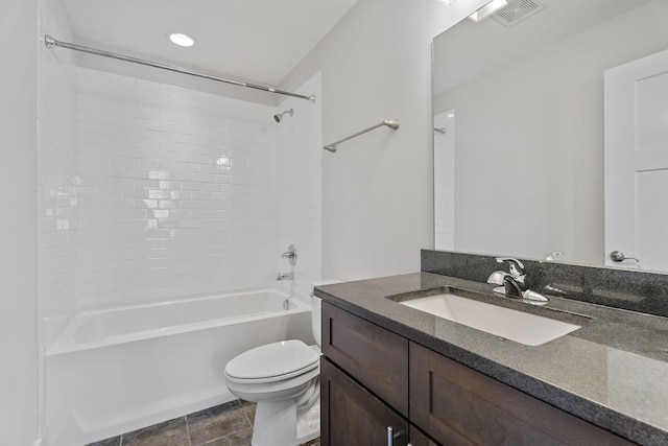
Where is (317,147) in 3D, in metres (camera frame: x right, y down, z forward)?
(-0.13, -0.59, 2.37)

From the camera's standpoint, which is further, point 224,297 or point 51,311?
point 224,297

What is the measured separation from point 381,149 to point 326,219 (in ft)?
2.45

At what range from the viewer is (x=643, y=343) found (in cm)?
58

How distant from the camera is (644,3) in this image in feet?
2.72

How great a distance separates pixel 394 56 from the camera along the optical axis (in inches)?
63.5

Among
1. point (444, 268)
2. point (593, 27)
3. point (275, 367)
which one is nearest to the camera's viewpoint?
point (593, 27)

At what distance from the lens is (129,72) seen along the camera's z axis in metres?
2.47

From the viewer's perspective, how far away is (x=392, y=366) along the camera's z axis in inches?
29.1

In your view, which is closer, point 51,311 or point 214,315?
point 51,311

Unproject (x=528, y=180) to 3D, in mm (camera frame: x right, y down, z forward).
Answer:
(701, -154, 1087)

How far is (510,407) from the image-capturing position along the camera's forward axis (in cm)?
50

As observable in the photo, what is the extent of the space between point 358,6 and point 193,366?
8.17 feet

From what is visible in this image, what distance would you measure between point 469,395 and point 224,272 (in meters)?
2.65

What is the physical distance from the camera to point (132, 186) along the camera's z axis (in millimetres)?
2488

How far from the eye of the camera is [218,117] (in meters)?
2.85

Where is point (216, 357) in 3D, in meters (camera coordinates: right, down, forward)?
(-0.78, 0.89, 2.00)

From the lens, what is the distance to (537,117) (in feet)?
3.49

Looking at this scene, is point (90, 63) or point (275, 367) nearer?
point (275, 367)

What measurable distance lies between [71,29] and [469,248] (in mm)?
3025

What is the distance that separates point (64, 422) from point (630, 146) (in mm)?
2670

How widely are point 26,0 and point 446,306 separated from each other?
7.49 feet

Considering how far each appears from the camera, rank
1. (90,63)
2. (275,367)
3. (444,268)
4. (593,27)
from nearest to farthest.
(593,27)
(444,268)
(275,367)
(90,63)
